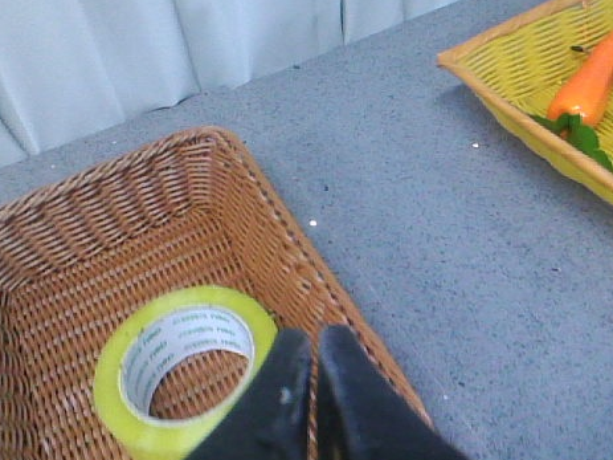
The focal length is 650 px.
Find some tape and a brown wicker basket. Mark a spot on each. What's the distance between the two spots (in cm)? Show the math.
Tape: at (188, 322), depth ≈ 41.5 cm
Brown wicker basket: at (32, 283), depth ≈ 51.1 cm
Difference in the image plane ≈ 13.9 cm
Depth difference = 51.1 − 41.5 = 9.6 cm
Straight-line distance = √(difference in the image plane² + depth difference²) = √(13.9² + 9.6²) = 16.9 cm
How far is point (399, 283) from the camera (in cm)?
48.1
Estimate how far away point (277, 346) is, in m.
0.10
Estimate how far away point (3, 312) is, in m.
0.49
